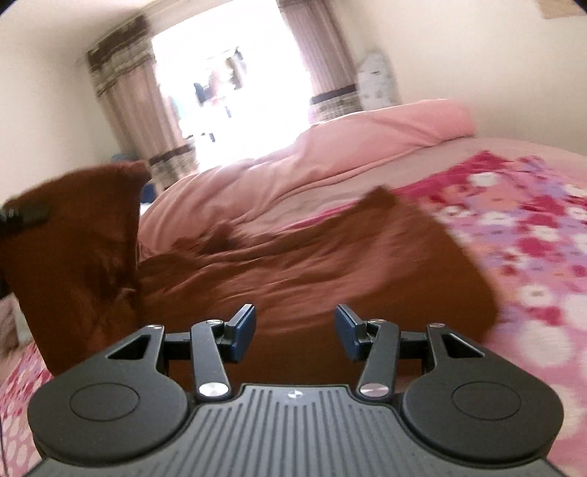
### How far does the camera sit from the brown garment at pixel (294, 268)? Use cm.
27.9 centimetres.

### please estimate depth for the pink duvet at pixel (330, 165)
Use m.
0.763 metres.

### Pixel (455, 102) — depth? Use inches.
27.8 inches.

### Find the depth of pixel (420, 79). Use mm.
1623 millimetres.

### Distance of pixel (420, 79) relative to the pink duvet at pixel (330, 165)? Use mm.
1580 millimetres.

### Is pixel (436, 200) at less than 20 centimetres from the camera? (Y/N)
N.

